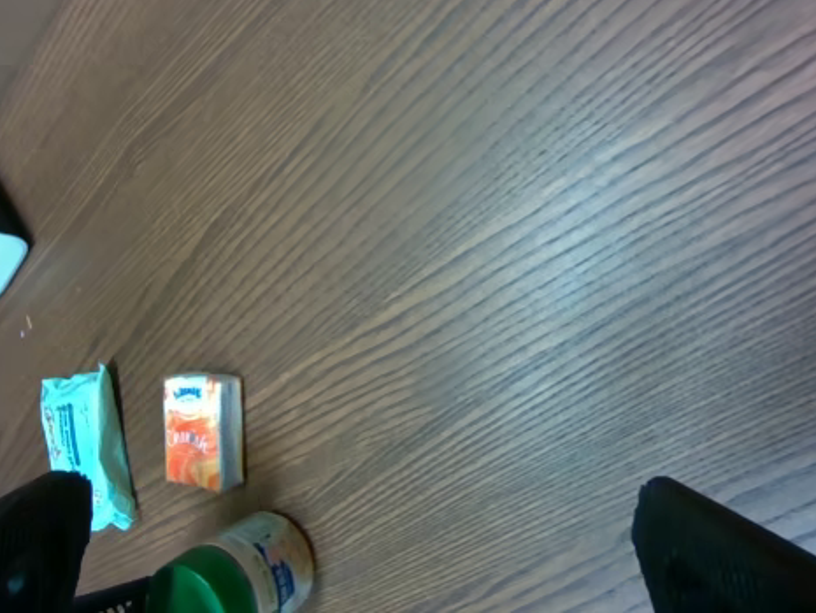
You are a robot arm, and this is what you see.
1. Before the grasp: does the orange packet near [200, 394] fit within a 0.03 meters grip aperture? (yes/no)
no
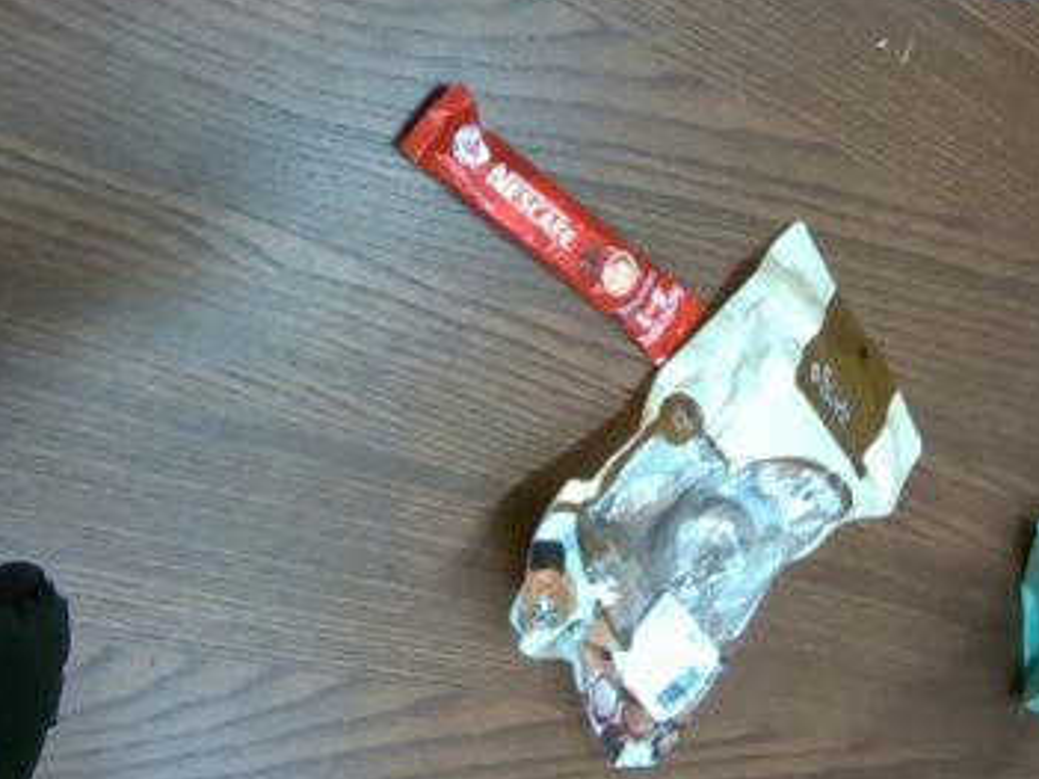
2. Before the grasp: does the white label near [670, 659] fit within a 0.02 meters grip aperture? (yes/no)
no
